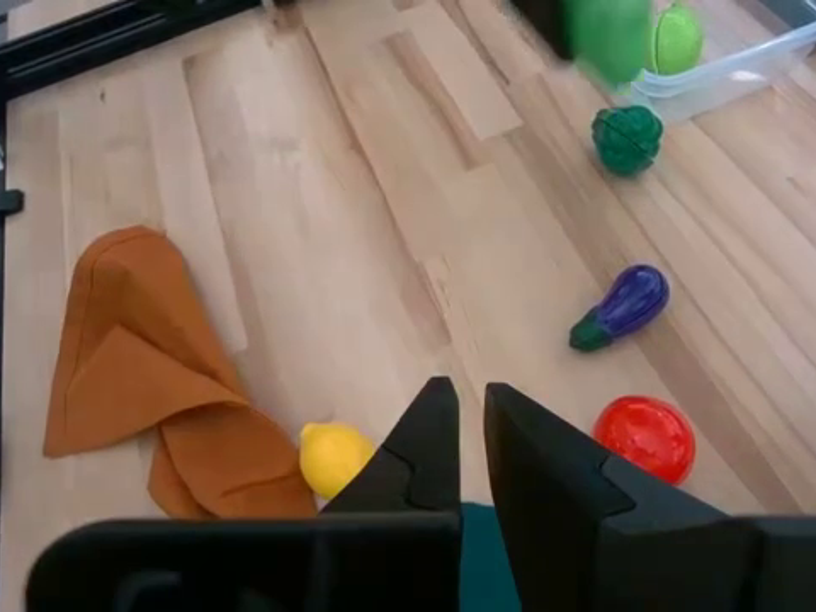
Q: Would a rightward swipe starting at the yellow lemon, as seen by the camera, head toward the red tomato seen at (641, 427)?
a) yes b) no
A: a
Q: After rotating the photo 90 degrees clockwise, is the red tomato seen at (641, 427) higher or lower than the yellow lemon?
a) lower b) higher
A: a
